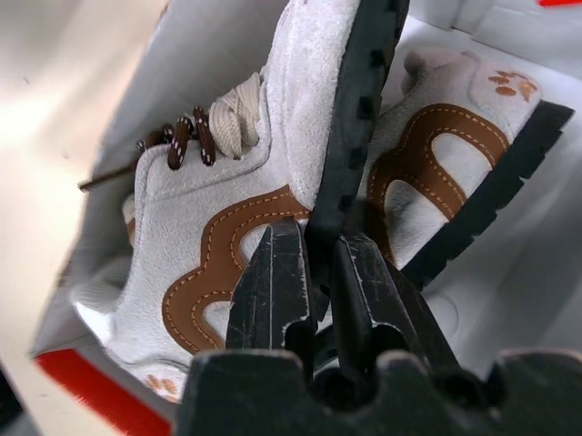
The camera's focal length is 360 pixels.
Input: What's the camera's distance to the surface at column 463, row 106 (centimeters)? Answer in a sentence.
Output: The range from the camera to the surface at column 463, row 106 is 11.0 cm.
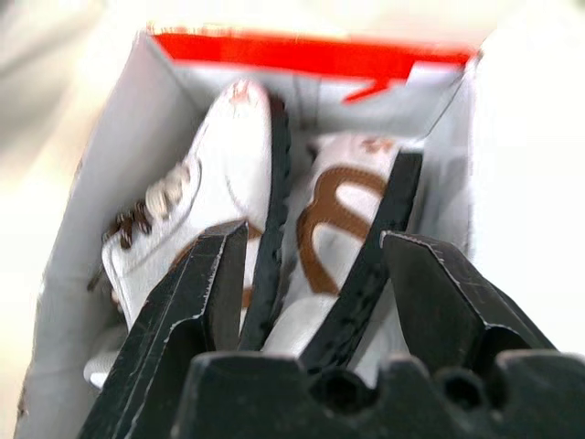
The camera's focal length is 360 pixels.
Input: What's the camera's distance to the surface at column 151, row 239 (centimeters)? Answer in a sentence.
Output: The range from the camera to the surface at column 151, row 239 is 15.1 cm.
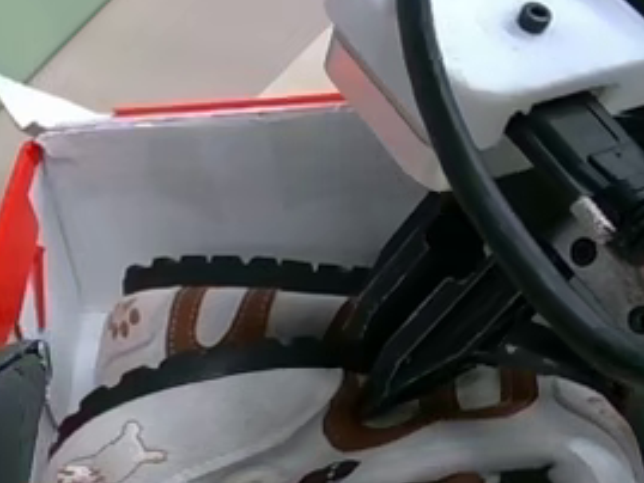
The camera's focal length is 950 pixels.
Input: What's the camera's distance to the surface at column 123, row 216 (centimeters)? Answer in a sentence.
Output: The range from the camera to the surface at column 123, row 216 is 30.0 cm.
